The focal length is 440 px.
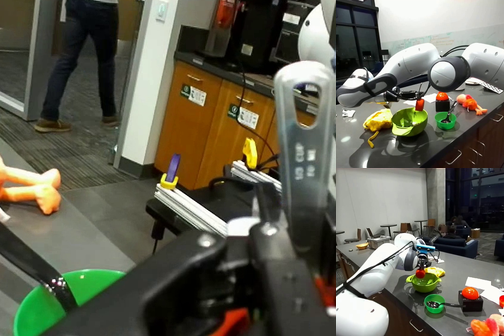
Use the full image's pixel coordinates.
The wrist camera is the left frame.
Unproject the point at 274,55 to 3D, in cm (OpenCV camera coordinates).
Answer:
(83.4, -87.8, 336.2)

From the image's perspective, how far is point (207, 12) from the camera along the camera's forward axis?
11.265 ft

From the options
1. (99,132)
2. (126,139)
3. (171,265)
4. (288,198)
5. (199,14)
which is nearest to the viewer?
(171,265)

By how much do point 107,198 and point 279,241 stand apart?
10.307 feet

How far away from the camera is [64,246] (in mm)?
488

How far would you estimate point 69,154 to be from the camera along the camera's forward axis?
387.3 centimetres

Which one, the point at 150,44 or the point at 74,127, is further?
the point at 74,127

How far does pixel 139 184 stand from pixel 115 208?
53.2cm

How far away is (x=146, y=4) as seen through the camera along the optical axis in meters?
3.37

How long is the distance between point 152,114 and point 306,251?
342.5cm

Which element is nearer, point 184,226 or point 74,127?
point 184,226

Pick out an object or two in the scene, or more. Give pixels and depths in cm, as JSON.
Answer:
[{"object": "smaller measuring cup", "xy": [307, 168], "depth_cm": 13.3}]

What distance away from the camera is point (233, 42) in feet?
11.21

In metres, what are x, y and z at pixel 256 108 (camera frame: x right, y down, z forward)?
(0.594, -0.399, 2.886)

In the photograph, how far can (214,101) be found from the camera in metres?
3.15

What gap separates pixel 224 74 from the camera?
3.05 m

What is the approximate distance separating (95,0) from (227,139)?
1.49 metres

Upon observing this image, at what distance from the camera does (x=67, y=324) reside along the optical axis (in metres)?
0.09
